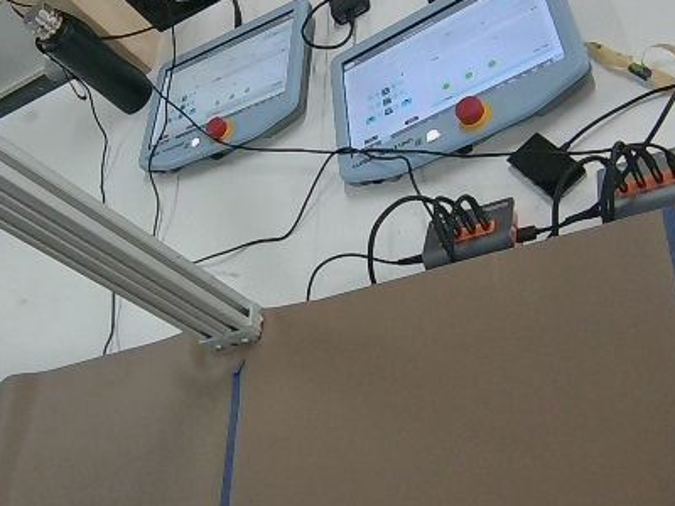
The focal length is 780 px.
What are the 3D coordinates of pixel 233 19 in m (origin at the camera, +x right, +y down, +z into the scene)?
(-0.166, -0.375, 1.226)

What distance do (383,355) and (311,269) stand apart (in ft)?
0.846

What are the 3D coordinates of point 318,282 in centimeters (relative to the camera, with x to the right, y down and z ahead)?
(-2.2, 3.3, 88.6)

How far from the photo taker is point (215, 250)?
3.312 feet

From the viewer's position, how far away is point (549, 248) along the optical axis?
2.036 ft

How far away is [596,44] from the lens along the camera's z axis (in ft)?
2.618

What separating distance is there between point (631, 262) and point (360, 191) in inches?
15.31

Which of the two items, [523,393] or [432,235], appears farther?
[432,235]

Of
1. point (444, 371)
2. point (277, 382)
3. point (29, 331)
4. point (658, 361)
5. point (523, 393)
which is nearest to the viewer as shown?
point (658, 361)

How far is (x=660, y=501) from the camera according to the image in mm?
501

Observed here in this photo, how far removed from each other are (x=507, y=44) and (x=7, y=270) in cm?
88.8

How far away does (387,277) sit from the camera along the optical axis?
828 mm

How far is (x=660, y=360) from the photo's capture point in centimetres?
53.9

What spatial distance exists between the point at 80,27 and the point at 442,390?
2.850ft

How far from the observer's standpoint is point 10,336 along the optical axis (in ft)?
3.880

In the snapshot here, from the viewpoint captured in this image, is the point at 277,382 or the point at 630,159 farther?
the point at 277,382

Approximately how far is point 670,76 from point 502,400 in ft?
1.227

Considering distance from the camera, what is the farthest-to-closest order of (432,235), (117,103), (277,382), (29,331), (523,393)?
(117,103) → (29,331) → (432,235) → (277,382) → (523,393)

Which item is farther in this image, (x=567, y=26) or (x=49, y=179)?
(x=567, y=26)

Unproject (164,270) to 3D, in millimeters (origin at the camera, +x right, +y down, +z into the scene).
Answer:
(-144, 15, 645)

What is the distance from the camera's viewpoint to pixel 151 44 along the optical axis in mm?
1311

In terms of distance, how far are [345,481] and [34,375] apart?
0.465 meters

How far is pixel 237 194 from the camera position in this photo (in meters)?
1.036
